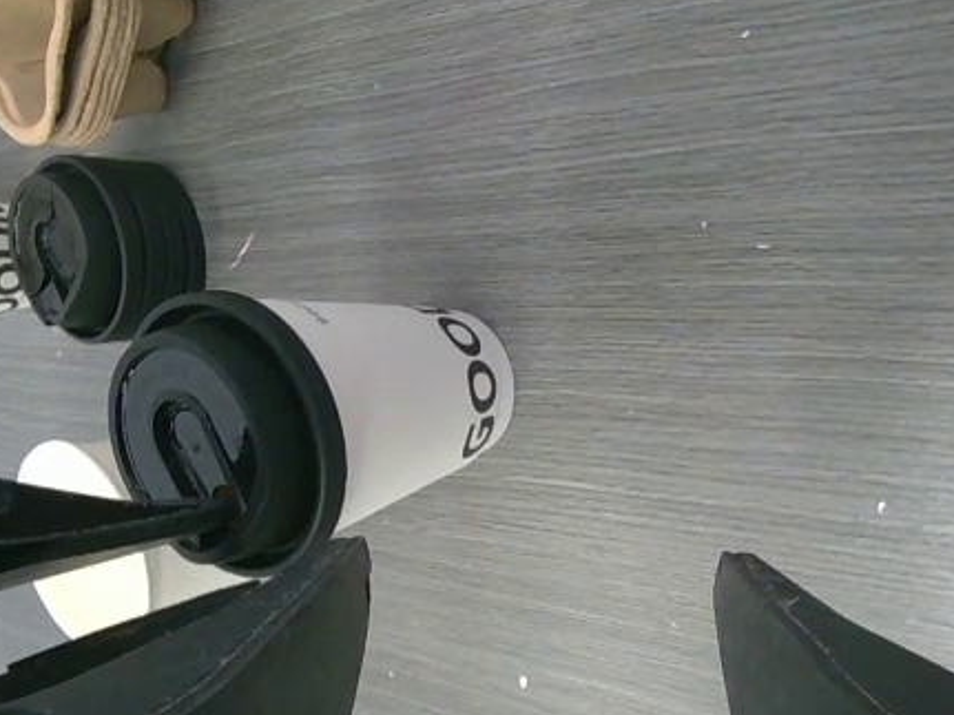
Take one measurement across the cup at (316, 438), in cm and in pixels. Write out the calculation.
Real size ≈ 12.7 cm
Opposite edges: (112, 424), (485, 451)
Size in the image = √((485 - 112)² + (451 - 424)²) = 374 px
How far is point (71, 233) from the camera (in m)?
0.397
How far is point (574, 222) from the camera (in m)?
0.312
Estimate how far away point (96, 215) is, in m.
0.390
